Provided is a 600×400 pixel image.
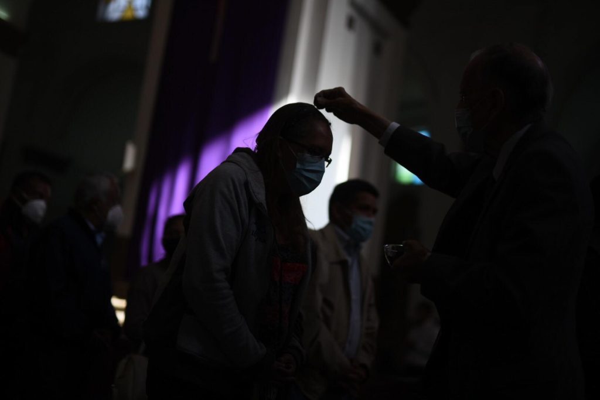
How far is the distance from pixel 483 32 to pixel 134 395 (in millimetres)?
11757

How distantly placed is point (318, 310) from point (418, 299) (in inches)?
411

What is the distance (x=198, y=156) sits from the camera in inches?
235

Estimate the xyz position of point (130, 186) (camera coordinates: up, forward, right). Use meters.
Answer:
(0.14, 6.39, -1.78)

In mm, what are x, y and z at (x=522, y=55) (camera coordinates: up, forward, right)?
(451, 1890, 695)

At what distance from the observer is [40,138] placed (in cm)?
1494

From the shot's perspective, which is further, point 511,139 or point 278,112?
point 278,112

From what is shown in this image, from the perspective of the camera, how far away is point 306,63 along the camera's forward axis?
5945 millimetres

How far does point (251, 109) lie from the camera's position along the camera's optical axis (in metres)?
5.89

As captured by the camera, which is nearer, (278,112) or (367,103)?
(278,112)

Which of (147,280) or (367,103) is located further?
(367,103)

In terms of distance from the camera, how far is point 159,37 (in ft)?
21.4

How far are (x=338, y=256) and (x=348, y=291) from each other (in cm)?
22

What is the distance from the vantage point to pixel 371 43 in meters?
7.02

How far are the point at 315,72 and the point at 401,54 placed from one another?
1.87 m

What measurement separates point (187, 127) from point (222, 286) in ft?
14.3

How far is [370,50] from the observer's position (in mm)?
7004

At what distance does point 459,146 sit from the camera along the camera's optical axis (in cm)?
1177

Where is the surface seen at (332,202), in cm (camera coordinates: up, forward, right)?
(-2, 393, 21)

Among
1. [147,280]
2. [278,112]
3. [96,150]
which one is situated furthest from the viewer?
[96,150]

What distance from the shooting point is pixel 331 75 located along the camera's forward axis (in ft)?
20.7

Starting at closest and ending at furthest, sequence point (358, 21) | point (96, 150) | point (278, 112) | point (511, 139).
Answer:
point (511, 139) < point (278, 112) < point (358, 21) < point (96, 150)

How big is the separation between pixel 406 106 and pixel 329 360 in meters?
17.4
